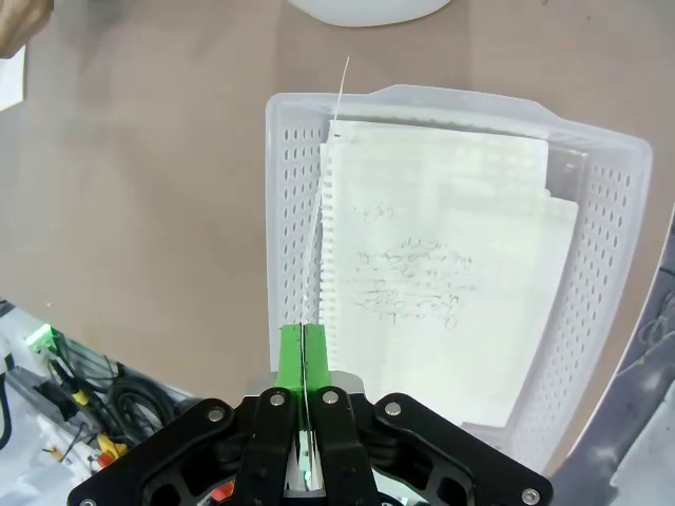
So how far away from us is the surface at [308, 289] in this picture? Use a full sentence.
In this image, the depth of the surface at [308, 289] is roughly 0.293m.

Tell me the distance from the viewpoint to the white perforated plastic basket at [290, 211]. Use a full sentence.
The distance from the camera to the white perforated plastic basket at [290, 211] comes out to 0.237m.

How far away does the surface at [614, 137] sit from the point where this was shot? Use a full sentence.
The camera depth at the surface at [614, 137] is 0.152m.

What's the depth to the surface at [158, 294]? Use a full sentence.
The surface at [158, 294] appears at a camera distance of 0.372m.

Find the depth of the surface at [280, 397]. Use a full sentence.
The depth of the surface at [280, 397] is 0.103m.

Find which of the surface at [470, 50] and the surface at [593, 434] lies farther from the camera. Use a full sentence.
Of the surface at [470, 50] and the surface at [593, 434], the more remote from the camera is the surface at [593, 434].

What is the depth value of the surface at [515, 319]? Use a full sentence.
Measured from the camera, the surface at [515, 319] is 0.271m away.

